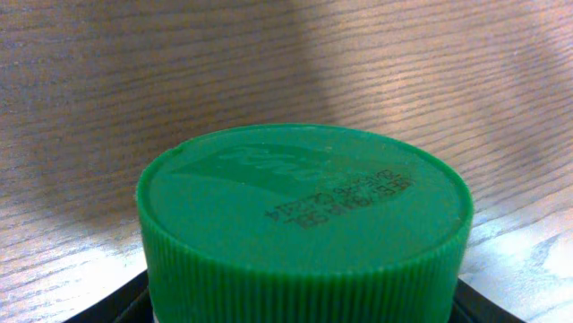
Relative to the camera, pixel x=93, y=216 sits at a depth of 11 cm.
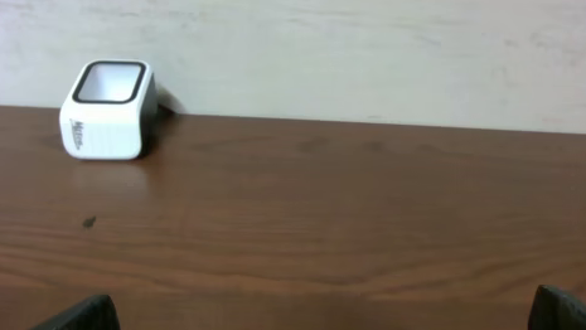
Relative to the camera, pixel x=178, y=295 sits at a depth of 31 cm.
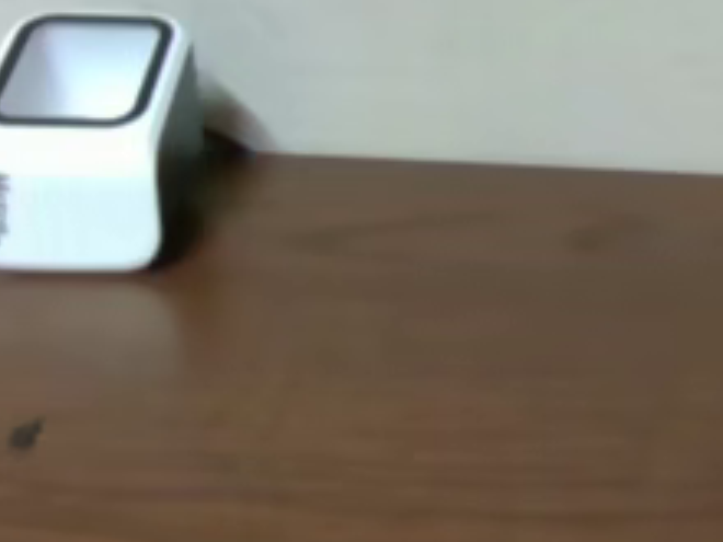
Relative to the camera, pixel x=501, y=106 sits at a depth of 59 cm.
